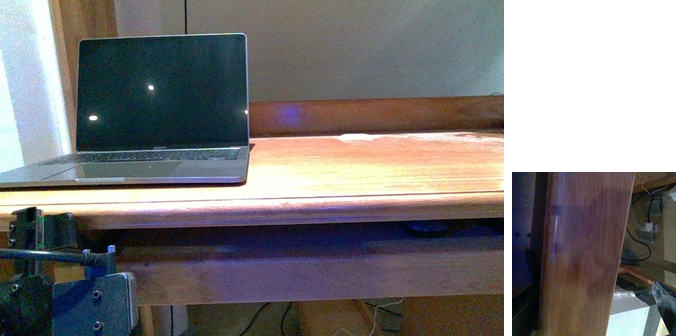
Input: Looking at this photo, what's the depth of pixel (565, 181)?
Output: ~6.4 cm.
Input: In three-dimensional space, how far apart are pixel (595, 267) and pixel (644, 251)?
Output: ~87.0 cm.
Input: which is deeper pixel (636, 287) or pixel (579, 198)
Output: Pixel (636, 287).
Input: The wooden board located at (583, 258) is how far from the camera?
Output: ~7.5 cm.
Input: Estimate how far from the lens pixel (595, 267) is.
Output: ~7.9 cm.
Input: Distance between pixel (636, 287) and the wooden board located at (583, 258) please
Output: ~85.7 cm.
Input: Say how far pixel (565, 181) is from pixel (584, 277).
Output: ~5.0 cm.
